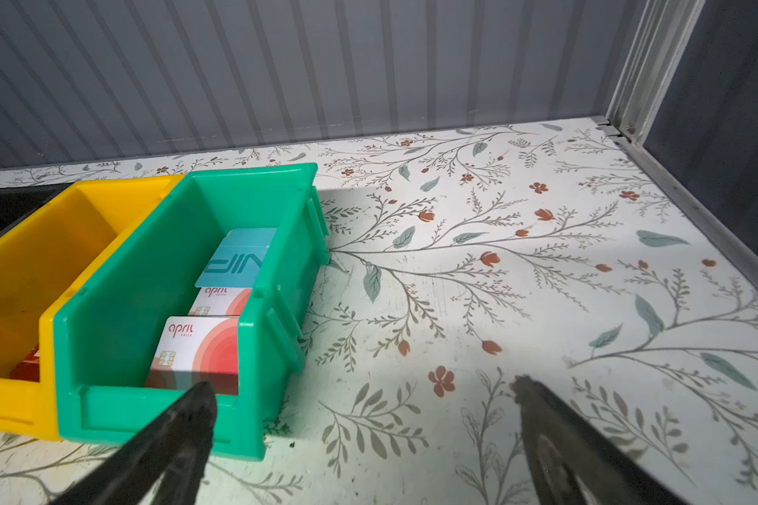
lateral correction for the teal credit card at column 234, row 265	Left.
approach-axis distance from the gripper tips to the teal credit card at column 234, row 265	153 mm.
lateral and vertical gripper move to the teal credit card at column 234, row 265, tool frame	Left by 116 mm / down by 55 mm.
